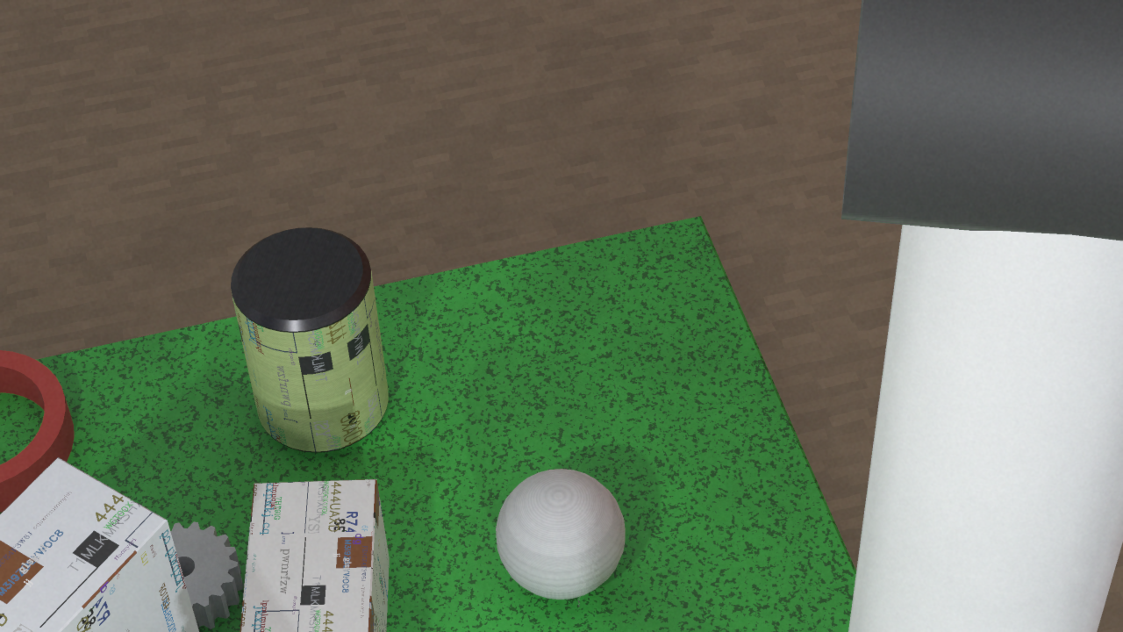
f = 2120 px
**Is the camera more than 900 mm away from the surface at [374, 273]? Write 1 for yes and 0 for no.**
1

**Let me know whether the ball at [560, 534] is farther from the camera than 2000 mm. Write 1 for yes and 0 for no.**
0

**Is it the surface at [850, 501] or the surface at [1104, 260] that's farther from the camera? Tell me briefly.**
The more distant is the surface at [850, 501].

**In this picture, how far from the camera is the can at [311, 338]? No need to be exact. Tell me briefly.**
Close to 1096 mm.

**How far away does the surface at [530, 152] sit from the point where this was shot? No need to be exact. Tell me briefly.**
It's about 2242 mm away.

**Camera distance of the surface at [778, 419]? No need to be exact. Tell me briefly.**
Roughly 1179 mm.

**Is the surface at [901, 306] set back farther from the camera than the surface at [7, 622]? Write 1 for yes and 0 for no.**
0

